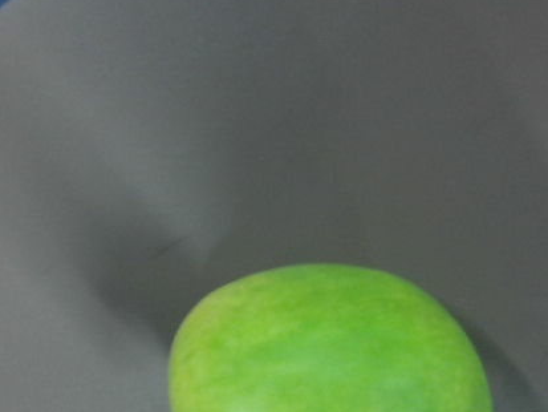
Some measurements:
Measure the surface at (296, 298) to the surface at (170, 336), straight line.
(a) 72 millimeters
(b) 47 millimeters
a
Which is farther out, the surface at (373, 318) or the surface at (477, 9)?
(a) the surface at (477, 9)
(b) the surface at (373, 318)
a
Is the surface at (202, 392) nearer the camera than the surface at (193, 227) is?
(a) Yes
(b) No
a
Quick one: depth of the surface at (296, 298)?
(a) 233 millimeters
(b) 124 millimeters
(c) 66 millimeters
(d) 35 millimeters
b
